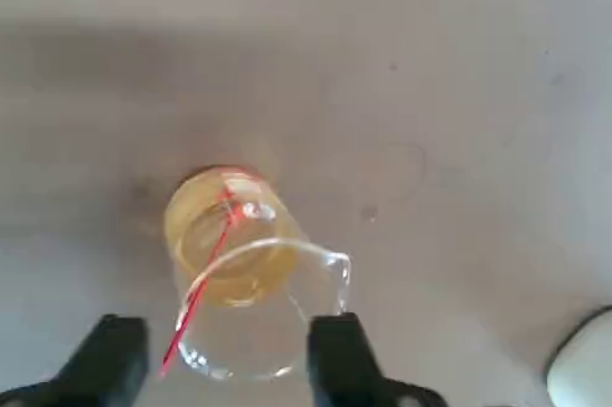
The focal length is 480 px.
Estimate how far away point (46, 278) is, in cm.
28.1
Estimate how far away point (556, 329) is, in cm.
43.2
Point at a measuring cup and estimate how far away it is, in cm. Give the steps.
Position in the image: (253, 281)
Edges: (256, 379), (257, 175)
Span in the image = sqrt((257 - 256)**2 + (379 - 175)**2) = 204 px
Real span ~ 10.9 cm
Depth = focal length * real span / span in the image = 480 * 10.9 / 204 = 25.6 cm
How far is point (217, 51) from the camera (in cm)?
25.6
